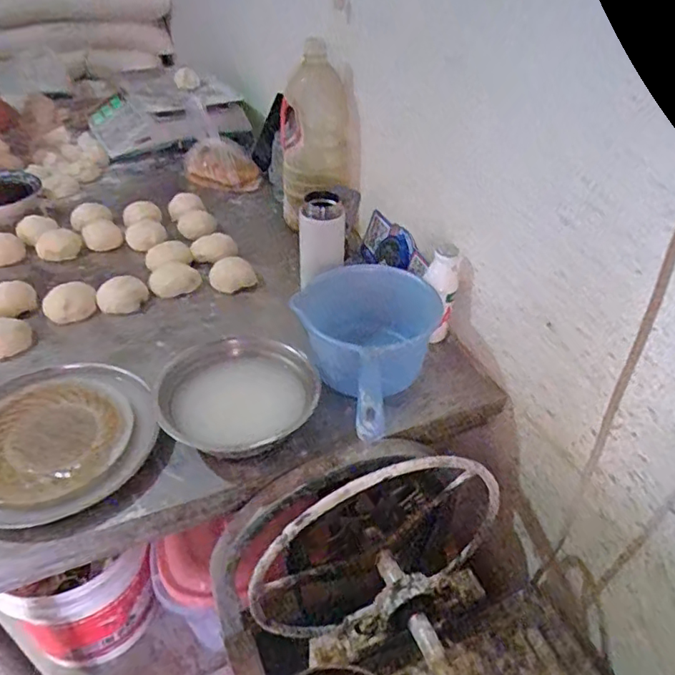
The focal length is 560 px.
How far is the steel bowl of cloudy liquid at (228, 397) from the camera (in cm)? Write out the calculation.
Edges: (155, 397), (319, 397)
True size ~ 21.0 cm
Apparent size = 319 - 155 = 164 px
Depth = focal length * true size / apparent size = 560 * 21.0 / 164 = 71.7 cm
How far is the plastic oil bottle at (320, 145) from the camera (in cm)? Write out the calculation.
Edges: (319, 38), (293, 230)
True size ~ 38.4 cm
Apparent size = sqrt((319 - 293)**2 + (230 - 38)**2) = 194 px
Depth = focal length * true size / apparent size = 560 * 38.4 / 194 = 110.8 cm
